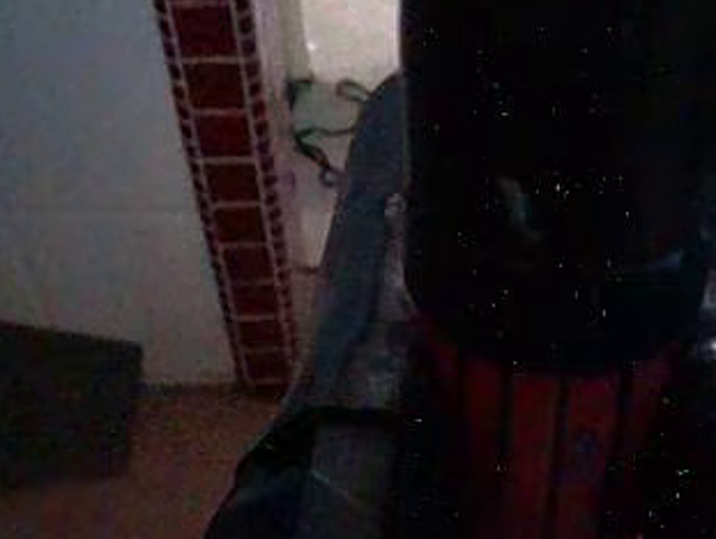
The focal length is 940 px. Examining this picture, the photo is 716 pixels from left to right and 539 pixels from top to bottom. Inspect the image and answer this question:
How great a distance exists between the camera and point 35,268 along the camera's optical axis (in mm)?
942

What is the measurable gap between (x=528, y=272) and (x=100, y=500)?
96.6 cm

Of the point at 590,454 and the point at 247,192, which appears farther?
the point at 247,192

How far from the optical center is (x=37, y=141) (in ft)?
2.728

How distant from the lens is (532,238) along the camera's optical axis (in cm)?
6.0

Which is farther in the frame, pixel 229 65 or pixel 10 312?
pixel 10 312

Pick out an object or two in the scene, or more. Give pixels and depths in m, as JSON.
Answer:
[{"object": "red handle", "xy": [539, 500], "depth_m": 0.075}]

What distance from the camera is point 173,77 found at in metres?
0.762

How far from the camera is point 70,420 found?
38.76 inches

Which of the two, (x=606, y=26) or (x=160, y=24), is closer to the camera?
(x=606, y=26)

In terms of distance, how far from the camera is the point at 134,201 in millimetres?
870

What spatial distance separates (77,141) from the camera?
2.717ft

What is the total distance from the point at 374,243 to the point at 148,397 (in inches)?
39.61

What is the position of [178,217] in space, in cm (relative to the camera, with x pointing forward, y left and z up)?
(87.7, 16.1, 4.8)

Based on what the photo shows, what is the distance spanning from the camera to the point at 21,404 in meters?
0.974

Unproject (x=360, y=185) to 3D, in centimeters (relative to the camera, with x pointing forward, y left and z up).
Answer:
(9.0, 0.0, 0.8)

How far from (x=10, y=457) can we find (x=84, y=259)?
0.211 meters

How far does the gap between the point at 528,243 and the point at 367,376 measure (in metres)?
0.016
